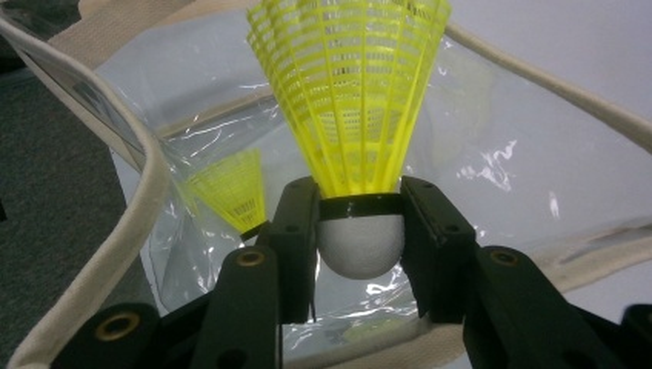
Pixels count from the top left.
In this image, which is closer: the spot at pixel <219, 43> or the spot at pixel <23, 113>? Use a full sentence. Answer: Between the spot at pixel <219, 43> and the spot at pixel <23, 113>, the one more in the foreground is the spot at pixel <219, 43>.
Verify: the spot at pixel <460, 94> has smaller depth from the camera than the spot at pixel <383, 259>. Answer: no
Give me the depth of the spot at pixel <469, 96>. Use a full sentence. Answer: The camera depth at the spot at pixel <469, 96> is 363 mm.
